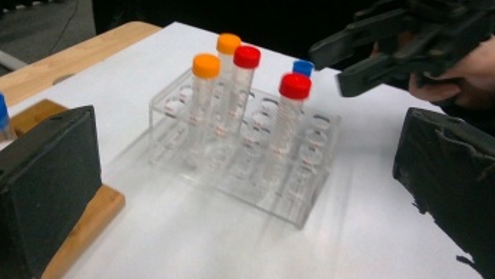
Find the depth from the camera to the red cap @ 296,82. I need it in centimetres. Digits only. 20.9
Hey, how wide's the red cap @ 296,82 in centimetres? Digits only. 2.0
